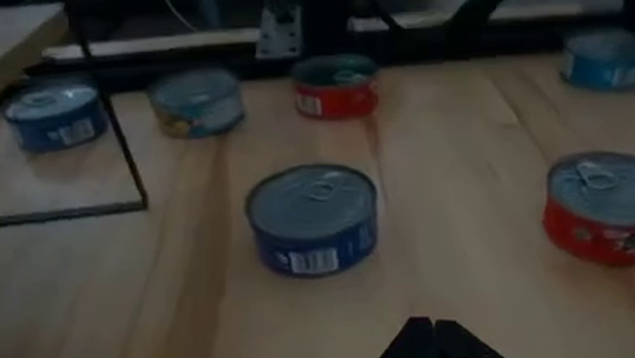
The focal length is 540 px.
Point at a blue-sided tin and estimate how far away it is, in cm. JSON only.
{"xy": [313, 204], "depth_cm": 34.8}
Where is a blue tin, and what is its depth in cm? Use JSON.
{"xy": [607, 56], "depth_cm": 52.2}
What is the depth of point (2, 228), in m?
0.392
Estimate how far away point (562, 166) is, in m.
0.368
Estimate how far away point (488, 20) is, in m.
0.643
